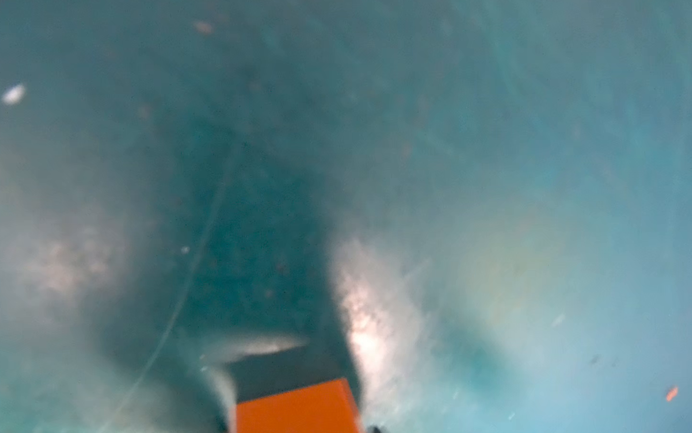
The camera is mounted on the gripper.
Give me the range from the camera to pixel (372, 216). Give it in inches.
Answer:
2.8 inches.
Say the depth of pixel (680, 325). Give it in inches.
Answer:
4.8 inches.
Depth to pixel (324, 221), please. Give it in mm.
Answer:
67 millimetres.
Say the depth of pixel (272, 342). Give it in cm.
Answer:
7.6 centimetres.
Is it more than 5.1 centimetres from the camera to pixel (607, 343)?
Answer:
Yes.
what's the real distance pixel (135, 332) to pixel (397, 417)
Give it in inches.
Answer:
3.3 inches.
